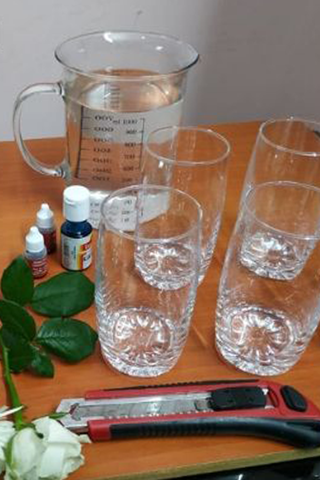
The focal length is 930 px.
Q1. How much length does the small dropper bottle at 36,253 have? Answer in a sentence.
A1. I'd guess 1.6 inches.

Q2. Along its longest axis, how long is the food colouring bottle at 76,229? Tell me briefly.
A2. Best guess, 2.7 inches.

Q3. Ignore everything else; how wide is the food colouring bottle at 76,229? Tell me briefly.
A3. Just about 1.0 inches.

Q4. Can you estimate how wide the glass tumbler at 124,287 actually is? Tell me briefly.
A4. Just about 2.9 inches.

